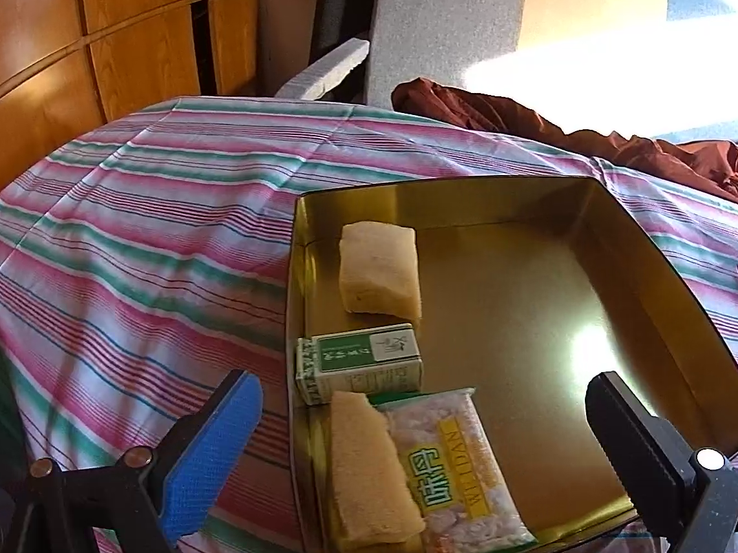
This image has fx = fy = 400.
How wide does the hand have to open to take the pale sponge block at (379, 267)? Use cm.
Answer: Just about 5 cm.
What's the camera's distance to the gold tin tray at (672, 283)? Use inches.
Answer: It's about 10 in away.
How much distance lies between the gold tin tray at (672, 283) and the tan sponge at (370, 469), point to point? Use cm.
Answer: That's roughly 25 cm.
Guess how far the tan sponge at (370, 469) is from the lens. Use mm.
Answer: 148 mm from the camera.
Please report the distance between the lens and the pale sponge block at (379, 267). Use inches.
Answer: That's 11 in.
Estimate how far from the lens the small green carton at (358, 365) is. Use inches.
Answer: Somewhere near 9 in.
